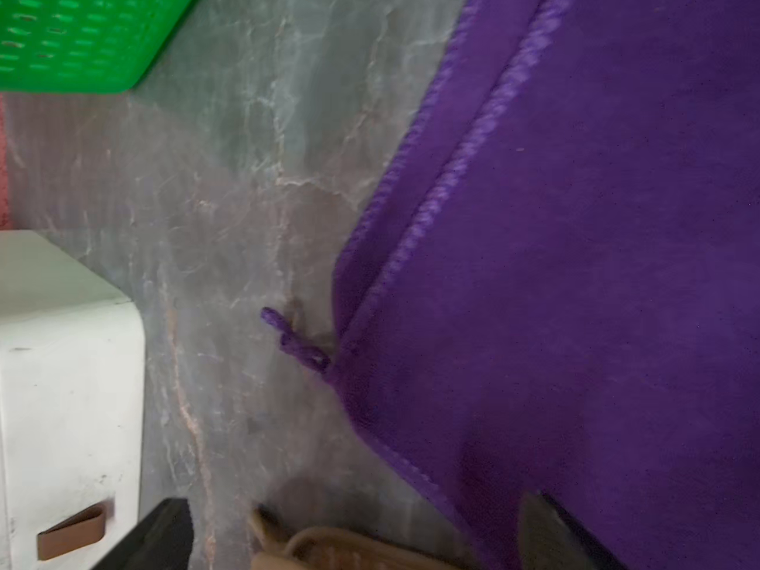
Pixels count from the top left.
How much do the fingers need to go left or right to get in line with the cloth seen at column 626, row 295? Report lengths in centimeters. Use a full sentence.
Answer:
The TCP must translate sideways to align with the cloth seen at column 626, row 295, by 8 centimetres right.
how much further does the gripper need to advance to be level with the cloth seen at column 626, row 295
Report lengths in centimeters. Use a full sentence.
Answer:
The forward distance from the fingertips along the gripper's axis to the cloth seen at column 626, row 295 is 4 centimetres.
